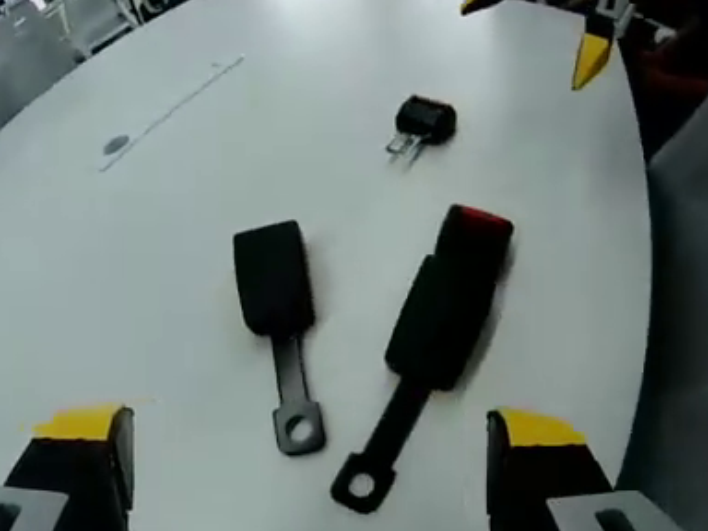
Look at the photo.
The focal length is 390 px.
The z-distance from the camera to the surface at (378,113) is 40 cm.
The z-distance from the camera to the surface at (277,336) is 25 cm.
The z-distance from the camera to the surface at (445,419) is 22 cm.
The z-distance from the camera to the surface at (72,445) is 7 cm.
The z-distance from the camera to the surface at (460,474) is 19 cm.
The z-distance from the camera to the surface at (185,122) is 43 cm.
